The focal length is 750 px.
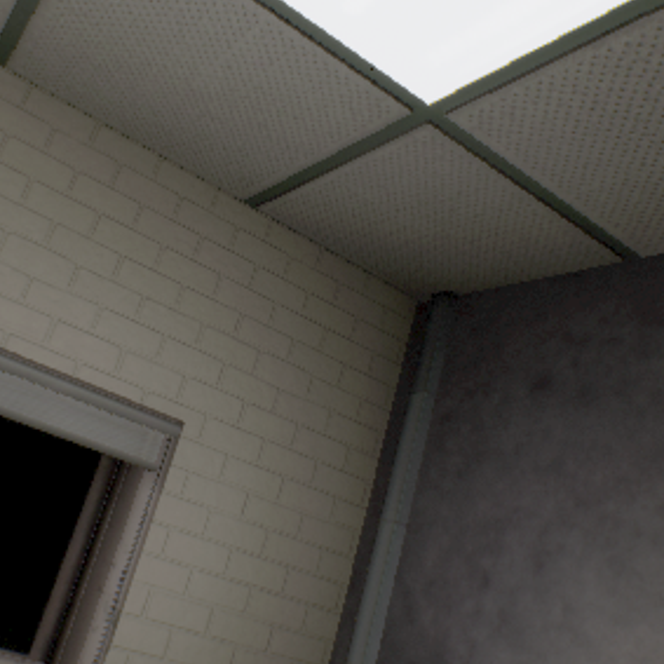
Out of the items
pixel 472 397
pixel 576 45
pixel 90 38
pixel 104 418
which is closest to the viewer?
pixel 576 45

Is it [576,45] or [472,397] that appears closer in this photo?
[576,45]

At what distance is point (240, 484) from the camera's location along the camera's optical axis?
2693 mm

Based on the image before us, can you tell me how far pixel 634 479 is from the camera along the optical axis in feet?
7.19

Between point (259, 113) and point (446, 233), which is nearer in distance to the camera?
point (259, 113)

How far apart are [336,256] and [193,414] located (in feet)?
2.95

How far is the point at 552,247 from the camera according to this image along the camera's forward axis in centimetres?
255

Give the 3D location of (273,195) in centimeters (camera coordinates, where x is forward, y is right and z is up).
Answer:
(271, -23, 50)

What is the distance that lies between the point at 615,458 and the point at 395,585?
919mm

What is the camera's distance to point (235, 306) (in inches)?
109

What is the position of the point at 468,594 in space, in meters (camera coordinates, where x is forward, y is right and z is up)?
(2.47, 0.41, -0.82)

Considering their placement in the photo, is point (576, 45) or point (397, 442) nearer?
point (576, 45)

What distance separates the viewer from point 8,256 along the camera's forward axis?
228 cm

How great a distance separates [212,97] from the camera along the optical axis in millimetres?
2187

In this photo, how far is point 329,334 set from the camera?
9.83 feet

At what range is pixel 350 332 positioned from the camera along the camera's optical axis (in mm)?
3061

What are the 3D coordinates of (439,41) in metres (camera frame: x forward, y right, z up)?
(1.76, 0.24, 0.68)

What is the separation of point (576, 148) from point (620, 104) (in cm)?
21

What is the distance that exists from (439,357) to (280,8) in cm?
159

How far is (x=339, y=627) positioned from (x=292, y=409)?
82 centimetres

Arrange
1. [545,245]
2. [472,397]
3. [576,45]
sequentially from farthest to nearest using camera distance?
[472,397]
[545,245]
[576,45]

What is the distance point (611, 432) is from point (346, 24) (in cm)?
139

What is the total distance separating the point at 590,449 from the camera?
2.34 metres
